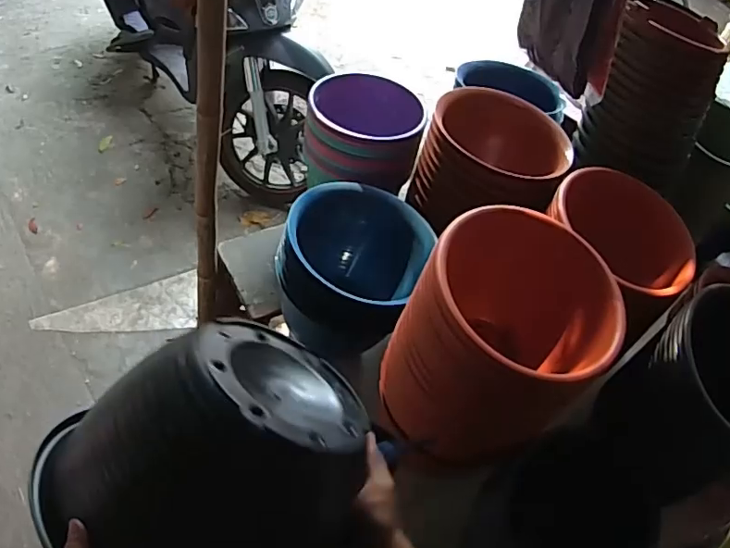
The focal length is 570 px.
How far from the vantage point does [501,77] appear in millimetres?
1362

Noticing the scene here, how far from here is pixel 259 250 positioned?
1317 millimetres

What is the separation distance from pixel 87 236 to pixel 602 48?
5.708ft

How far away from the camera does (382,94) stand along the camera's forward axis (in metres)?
1.210

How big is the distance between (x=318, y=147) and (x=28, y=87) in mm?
1939

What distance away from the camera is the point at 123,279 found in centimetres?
177.3

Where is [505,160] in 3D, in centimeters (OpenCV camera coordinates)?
(29.3, -22.5, 113.6)

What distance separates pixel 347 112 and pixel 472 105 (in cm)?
26.6

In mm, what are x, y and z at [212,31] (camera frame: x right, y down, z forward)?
(-236, -386, 828)

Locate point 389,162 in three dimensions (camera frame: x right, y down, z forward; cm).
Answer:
(5.7, -24.5, 124.6)

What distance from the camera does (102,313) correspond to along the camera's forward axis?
165.8 centimetres

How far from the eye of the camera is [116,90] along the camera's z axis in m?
2.399

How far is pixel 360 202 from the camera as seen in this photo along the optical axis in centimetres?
108.8

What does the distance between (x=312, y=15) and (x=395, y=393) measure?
2.999 meters

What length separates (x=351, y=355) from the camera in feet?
3.994

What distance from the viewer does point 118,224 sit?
74.86 inches
